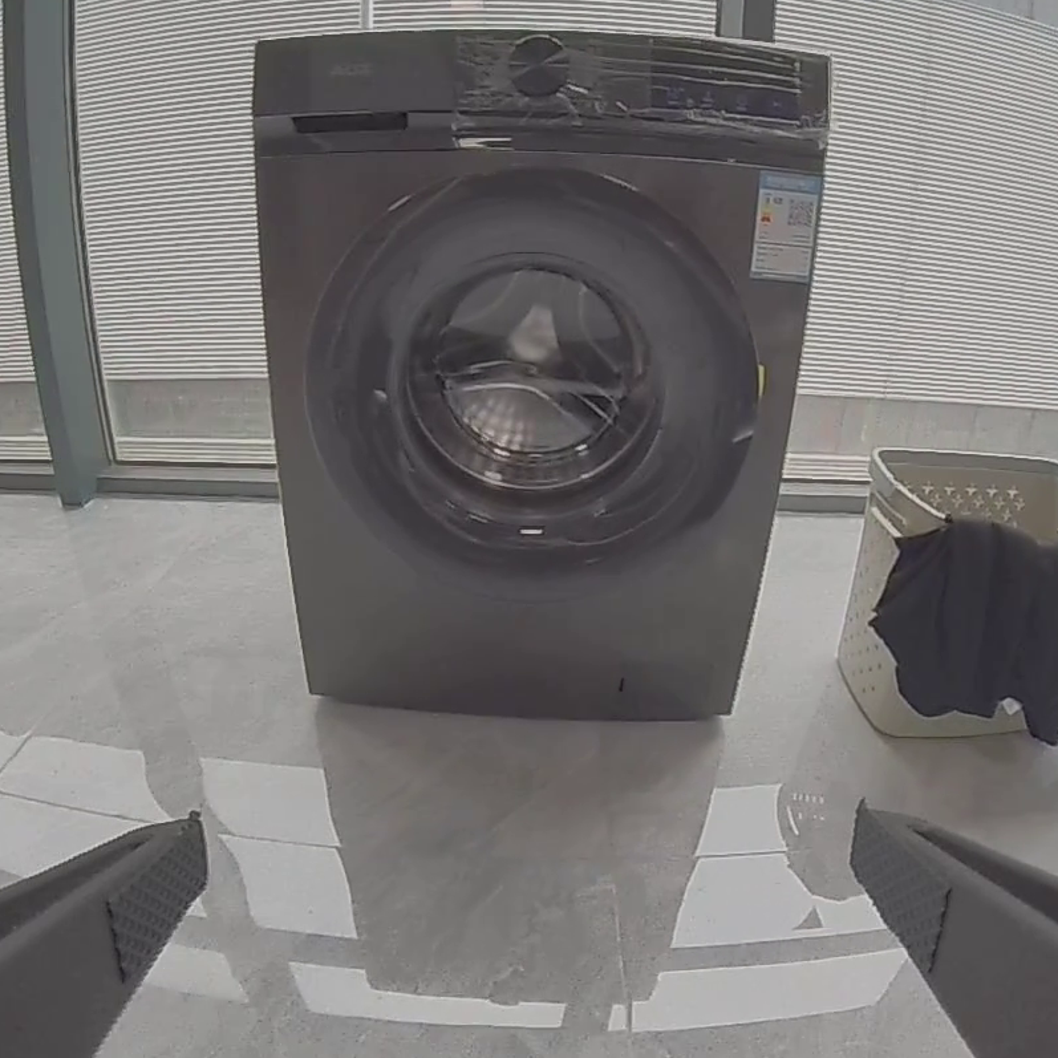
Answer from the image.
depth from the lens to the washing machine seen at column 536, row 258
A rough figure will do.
About 68 cm from the camera.
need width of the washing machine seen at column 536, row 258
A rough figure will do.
About 58 cm.
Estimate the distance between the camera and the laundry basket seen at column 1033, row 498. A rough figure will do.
It's 94 cm away.
